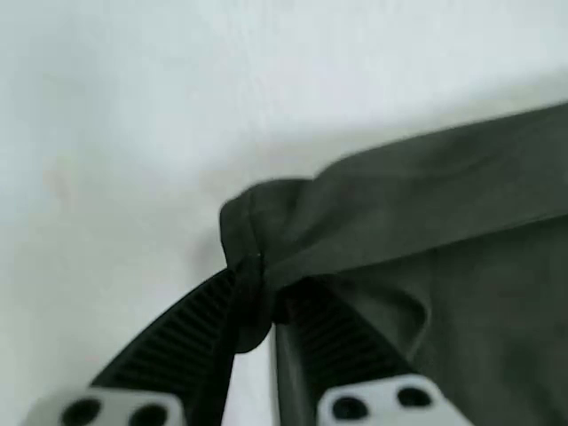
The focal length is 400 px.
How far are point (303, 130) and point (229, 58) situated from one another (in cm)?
5.4

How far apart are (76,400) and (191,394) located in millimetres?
21

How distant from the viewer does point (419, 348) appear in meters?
0.178

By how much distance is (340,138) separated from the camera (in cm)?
19.1

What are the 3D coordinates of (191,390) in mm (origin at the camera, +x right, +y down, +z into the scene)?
(-19, 36, 81)

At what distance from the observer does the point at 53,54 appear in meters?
0.223

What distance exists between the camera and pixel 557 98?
175 mm

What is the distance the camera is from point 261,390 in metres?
0.189

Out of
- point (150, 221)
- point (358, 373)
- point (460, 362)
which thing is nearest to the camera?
point (358, 373)

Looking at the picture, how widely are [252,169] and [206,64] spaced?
0.199 feet

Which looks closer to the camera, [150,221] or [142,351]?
[142,351]

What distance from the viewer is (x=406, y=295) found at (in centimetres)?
17.7

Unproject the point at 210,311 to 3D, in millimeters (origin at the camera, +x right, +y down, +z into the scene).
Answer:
(-19, 26, 106)

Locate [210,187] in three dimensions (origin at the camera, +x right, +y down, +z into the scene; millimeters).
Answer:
(-36, -13, 201)

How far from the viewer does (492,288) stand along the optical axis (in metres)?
0.175

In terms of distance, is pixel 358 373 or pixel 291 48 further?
pixel 291 48

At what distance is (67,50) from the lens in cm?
22.2

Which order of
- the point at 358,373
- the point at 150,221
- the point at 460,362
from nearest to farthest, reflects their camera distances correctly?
the point at 358,373, the point at 460,362, the point at 150,221

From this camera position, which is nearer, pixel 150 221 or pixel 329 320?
pixel 329 320

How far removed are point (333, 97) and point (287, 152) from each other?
0.034m

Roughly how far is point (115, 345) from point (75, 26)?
0.174m

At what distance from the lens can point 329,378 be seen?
0.273ft

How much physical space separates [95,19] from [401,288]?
0.212 meters
